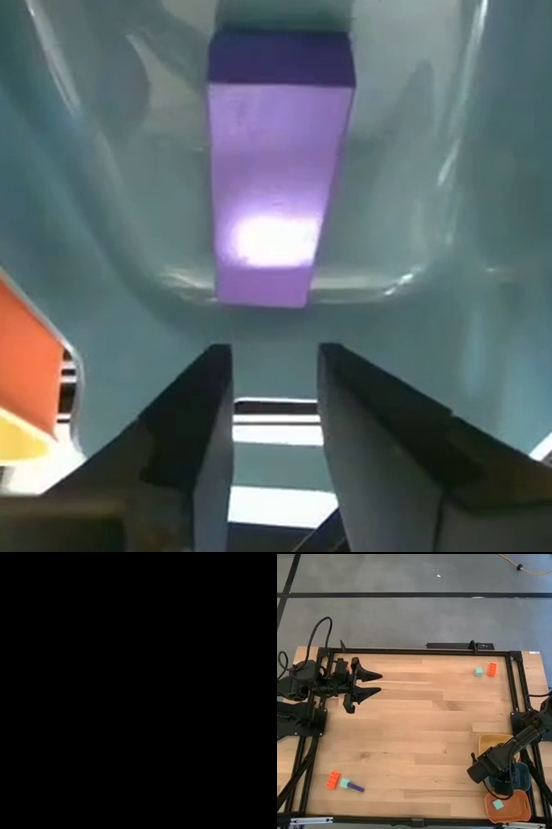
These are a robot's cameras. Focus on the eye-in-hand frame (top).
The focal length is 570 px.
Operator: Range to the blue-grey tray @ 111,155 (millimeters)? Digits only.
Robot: 125
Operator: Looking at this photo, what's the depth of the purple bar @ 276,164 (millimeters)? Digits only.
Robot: 107
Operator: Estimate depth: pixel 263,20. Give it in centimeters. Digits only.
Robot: 9.8
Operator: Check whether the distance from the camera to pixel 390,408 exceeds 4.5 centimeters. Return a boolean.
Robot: True
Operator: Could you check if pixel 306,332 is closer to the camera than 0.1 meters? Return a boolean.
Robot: False
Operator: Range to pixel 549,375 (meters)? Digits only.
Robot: 0.099
